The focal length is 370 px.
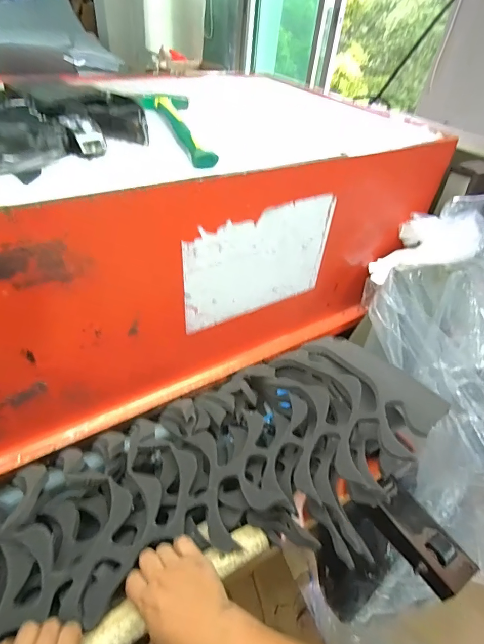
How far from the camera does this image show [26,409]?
0.465m

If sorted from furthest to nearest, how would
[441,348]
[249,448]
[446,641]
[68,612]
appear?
[446,641] → [441,348] → [249,448] → [68,612]

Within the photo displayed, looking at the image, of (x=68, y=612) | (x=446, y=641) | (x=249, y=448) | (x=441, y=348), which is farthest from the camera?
(x=446, y=641)

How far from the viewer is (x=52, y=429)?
516 millimetres

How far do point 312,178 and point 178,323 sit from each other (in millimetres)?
267

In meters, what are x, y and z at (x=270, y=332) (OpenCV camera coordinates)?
(0.052, 0.020, 0.674)

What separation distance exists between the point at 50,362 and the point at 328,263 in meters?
0.466

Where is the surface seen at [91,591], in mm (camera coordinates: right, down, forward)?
(-166, 298, 409)

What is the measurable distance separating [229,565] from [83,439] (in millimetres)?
258

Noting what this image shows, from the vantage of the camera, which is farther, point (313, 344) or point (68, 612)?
point (313, 344)

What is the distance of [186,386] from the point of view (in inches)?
23.39

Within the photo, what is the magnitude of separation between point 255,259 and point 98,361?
25.5cm

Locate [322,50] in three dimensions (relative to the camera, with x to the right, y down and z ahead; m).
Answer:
(0.473, -1.592, 2.174)

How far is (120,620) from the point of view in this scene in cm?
40.4

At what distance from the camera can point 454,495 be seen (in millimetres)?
674

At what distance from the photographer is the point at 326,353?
2.131 feet

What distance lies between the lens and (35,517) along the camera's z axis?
18.28 inches

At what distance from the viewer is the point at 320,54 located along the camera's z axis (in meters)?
2.188

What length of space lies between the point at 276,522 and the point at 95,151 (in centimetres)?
51.6

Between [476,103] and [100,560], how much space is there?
1838 millimetres

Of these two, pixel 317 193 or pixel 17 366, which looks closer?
pixel 17 366

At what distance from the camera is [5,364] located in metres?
0.408

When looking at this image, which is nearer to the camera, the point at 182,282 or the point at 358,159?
the point at 182,282
